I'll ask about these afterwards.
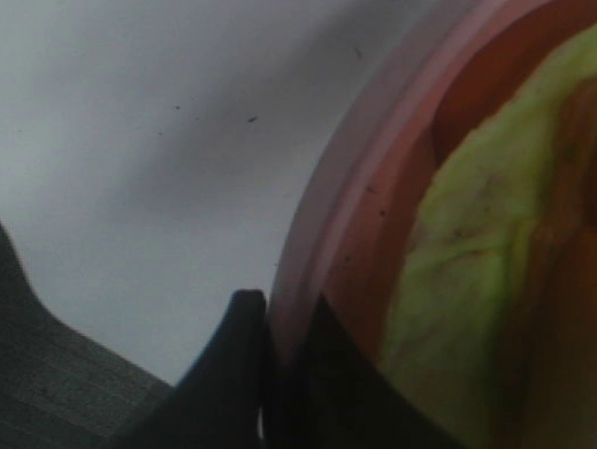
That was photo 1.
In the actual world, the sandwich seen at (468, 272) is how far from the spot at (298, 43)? 14.4 cm
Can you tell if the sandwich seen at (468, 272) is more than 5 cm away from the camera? Yes
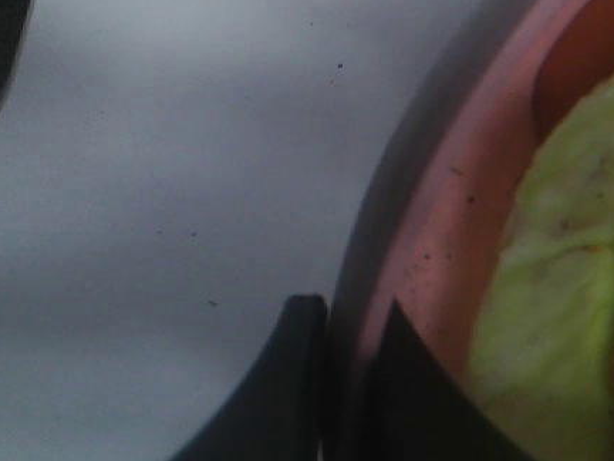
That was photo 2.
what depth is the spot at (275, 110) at 24.8 cm
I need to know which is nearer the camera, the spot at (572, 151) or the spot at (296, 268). The spot at (572, 151)
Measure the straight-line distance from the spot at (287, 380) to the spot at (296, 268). 19.2 cm
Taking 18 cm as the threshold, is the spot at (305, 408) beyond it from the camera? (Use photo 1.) No
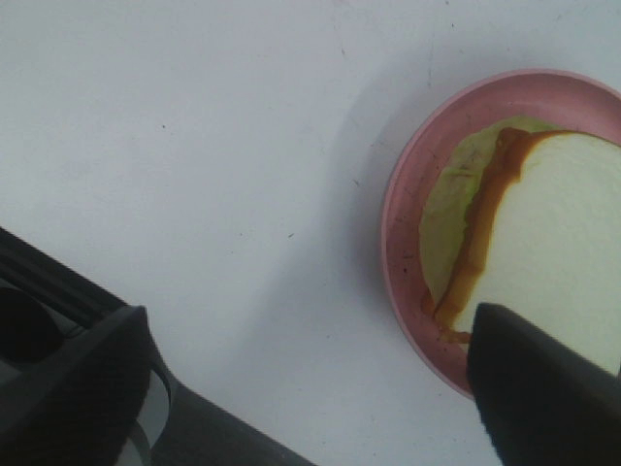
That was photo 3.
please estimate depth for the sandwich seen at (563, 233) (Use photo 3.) 28.2 cm
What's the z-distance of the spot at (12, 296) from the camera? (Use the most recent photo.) 28.6 cm
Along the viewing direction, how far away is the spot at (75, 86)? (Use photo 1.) 19.9 cm
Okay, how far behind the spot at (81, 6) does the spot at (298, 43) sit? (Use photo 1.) 3.6 cm
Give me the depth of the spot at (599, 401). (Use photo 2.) 11.3 cm
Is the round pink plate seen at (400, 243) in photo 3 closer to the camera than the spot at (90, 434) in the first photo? Yes
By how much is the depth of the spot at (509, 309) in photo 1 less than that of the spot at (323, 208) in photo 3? 20.0 cm
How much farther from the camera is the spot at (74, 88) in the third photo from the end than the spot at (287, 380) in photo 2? 10.9 cm
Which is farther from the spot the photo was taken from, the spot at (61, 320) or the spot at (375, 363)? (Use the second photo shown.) The spot at (61, 320)
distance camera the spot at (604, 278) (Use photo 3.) 28.5 cm
